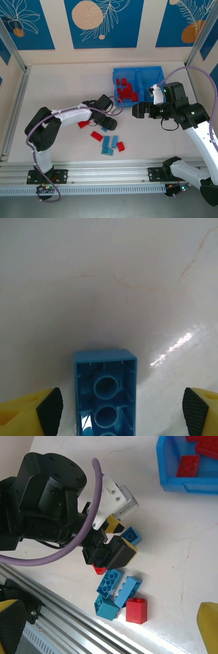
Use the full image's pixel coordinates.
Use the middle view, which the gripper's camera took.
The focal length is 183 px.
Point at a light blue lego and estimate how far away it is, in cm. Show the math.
Position in the image: (105, 399)
Edges: (74, 395), (135, 395)
Size in pixels = 135 − 74 = 61 px
Real size ≈ 3.1 cm
Distance from the camera = focal length × real size ÷ size in pixels = 183 × 3.1 ÷ 61 = 9.3 cm
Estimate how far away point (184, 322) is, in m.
0.124
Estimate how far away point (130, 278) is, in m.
0.111
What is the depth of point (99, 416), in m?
0.097
